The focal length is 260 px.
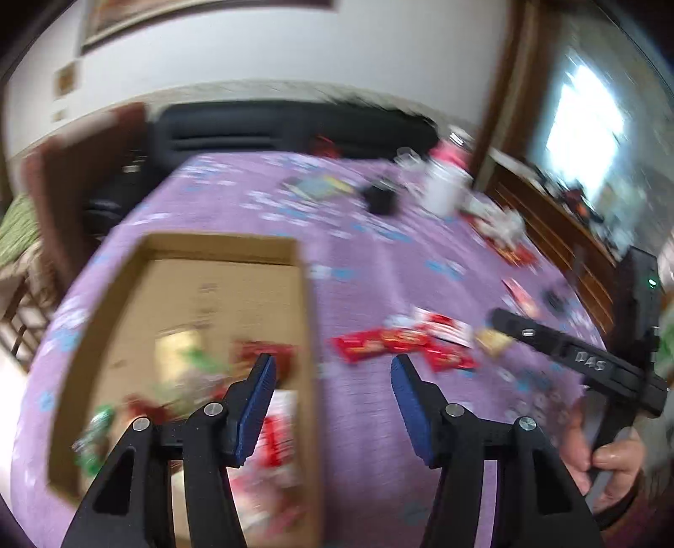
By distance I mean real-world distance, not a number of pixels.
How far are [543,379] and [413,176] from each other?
537 mm

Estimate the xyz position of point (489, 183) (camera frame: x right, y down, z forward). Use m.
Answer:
(0.951, -0.652, 1.265)

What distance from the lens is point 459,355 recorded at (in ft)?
0.791

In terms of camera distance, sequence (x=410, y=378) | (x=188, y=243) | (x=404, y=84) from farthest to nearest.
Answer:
1. (x=404, y=84)
2. (x=188, y=243)
3. (x=410, y=378)

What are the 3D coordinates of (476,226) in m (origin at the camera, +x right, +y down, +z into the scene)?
(0.310, -0.138, 0.484)

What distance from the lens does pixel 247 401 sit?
80mm

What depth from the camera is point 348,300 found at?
0.922 ft

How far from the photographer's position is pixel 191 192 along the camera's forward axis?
406 mm

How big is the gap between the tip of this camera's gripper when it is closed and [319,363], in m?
0.097

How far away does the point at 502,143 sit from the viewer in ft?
3.586

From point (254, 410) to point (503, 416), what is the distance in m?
0.255

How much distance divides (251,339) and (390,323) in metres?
0.143

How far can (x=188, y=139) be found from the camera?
1114 millimetres

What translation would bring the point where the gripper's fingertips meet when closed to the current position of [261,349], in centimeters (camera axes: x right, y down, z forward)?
(-5.7, 1.3, 6.9)

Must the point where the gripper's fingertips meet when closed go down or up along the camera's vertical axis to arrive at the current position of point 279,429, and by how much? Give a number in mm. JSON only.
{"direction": "down", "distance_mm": 60}

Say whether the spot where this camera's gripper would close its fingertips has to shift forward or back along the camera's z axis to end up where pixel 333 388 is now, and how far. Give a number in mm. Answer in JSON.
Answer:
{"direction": "forward", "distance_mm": 77}

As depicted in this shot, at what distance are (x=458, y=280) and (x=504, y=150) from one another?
137.8 centimetres

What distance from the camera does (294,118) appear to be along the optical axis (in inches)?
46.42

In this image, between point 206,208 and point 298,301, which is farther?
point 206,208

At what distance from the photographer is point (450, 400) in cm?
21.3

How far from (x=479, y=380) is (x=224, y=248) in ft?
1.055

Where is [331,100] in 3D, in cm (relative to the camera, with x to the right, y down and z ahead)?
(-0.7, -119.4, 131.2)

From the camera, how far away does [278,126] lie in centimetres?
118.7

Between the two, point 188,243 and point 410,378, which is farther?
point 188,243

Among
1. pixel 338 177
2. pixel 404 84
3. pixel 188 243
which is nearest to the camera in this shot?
pixel 188 243

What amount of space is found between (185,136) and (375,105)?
1.176m
